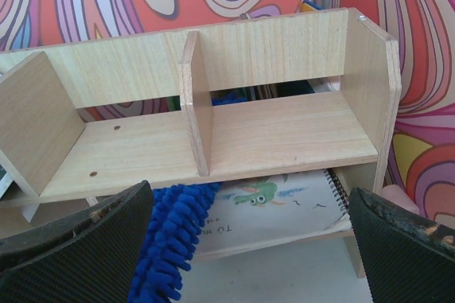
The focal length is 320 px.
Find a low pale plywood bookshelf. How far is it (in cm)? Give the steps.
Pixel: (59, 158)
Edges: (195, 28), (202, 182)
Size in the image = sqrt((202 - 195)**2 + (182 - 28)**2) = 154 px
Real size ~ 18.1 cm
Distance = focal length * real size / size in the image = 320 * 18.1 / 154 = 37.6 cm
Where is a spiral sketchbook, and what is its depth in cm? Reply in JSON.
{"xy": [260, 212], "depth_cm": 43.0}
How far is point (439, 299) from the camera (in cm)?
7.8
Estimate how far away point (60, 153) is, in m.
0.38
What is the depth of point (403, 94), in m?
0.48
